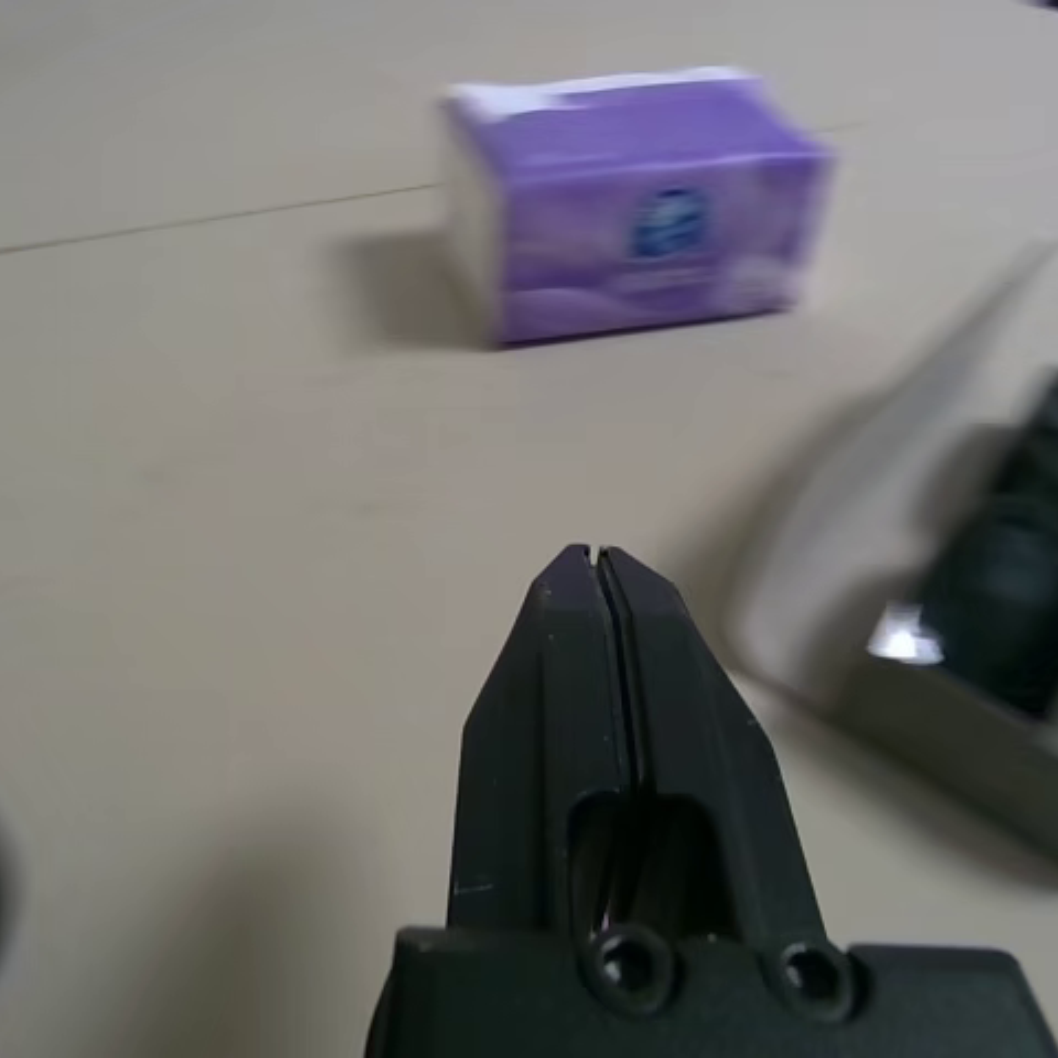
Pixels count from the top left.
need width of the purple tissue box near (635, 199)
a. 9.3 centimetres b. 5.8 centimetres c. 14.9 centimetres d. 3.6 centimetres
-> a
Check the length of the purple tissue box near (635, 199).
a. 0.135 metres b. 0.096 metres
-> a
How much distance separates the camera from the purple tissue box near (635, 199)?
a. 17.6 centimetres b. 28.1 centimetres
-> b
